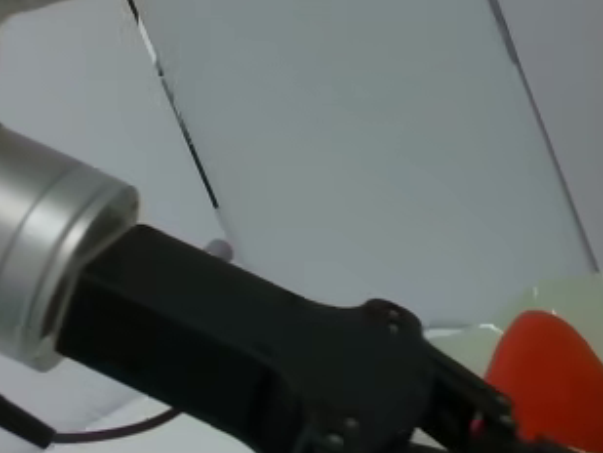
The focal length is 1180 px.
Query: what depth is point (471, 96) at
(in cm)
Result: 68.7
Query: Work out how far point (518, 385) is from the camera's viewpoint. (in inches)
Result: 18.8
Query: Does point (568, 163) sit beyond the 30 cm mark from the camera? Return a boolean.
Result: True
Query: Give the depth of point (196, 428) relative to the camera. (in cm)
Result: 81.3
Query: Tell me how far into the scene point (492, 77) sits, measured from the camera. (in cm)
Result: 66.6
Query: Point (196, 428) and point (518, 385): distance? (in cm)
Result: 37.7
